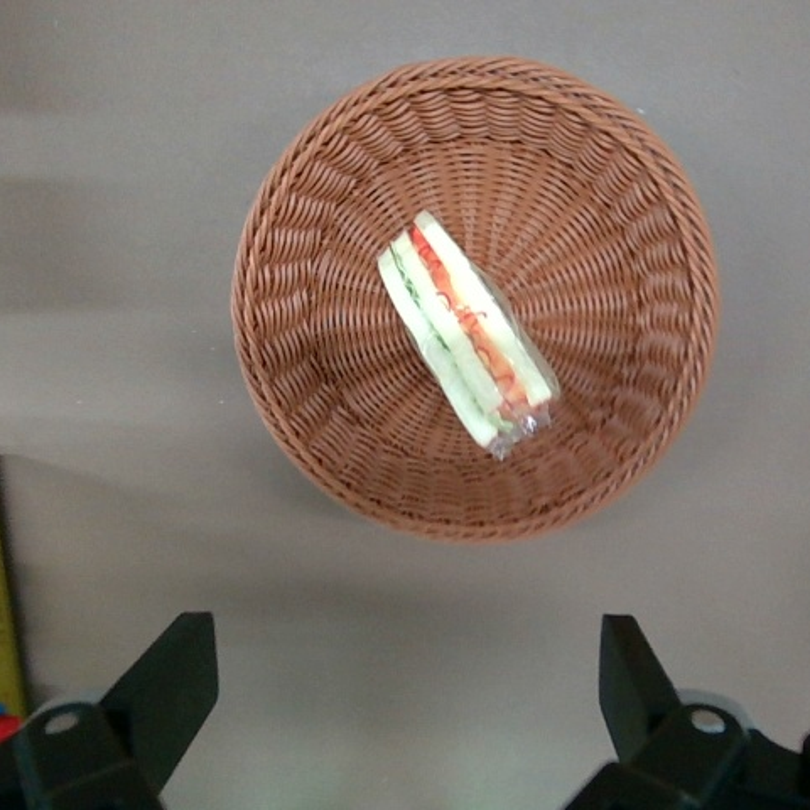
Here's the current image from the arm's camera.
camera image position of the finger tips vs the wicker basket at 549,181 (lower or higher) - lower
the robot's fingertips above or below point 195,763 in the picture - above
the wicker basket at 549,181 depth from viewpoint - 412 mm
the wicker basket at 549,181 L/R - right
